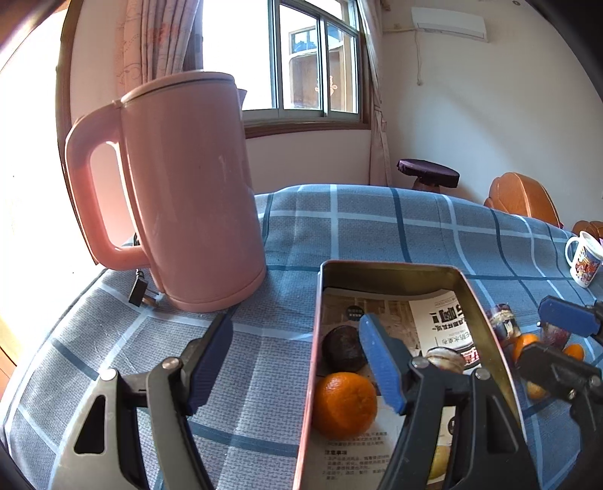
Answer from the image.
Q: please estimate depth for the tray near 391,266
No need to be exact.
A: Along the camera's viewing axis, the tray near 391,266 is 21 centimetres out.
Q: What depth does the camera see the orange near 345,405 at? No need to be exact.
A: From the viewpoint of this photo, the orange near 345,405 is 11 centimetres away.
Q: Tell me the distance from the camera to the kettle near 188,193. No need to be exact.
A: The camera is separated from the kettle near 188,193 by 18 centimetres.
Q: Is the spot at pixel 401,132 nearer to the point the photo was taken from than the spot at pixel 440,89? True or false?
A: False
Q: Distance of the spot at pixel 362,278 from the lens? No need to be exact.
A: The distance between the camera and the spot at pixel 362,278 comes out to 22 centimetres.
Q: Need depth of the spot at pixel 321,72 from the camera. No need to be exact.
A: Measured from the camera, the spot at pixel 321,72 is 132 centimetres away.
